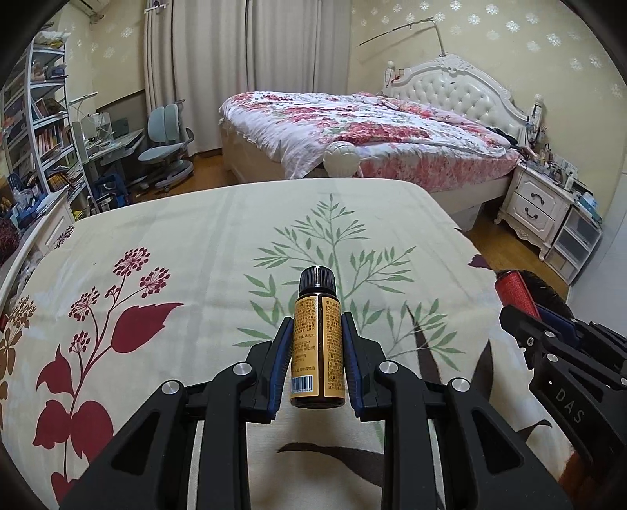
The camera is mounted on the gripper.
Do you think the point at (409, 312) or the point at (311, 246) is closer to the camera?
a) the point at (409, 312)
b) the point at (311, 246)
a
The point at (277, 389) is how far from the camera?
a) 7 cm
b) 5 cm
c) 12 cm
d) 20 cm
a
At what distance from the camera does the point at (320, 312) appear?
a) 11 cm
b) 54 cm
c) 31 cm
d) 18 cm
a
